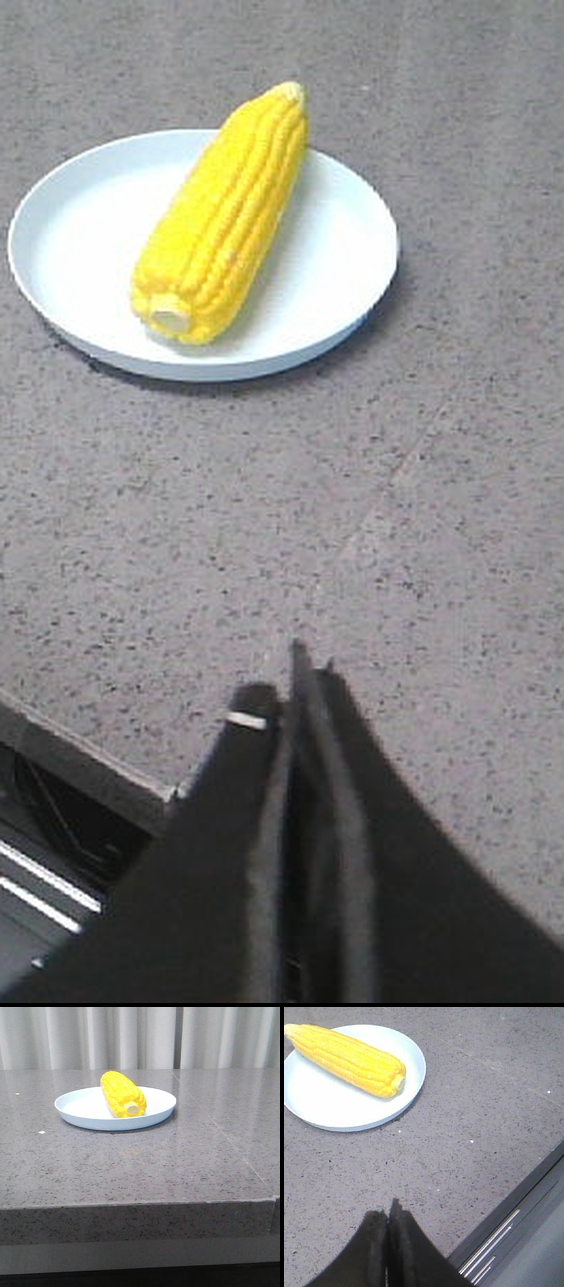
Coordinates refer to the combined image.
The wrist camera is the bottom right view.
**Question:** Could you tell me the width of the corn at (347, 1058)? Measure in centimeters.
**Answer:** 4.9 centimeters

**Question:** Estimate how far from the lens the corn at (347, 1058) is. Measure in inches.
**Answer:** 15.4 inches

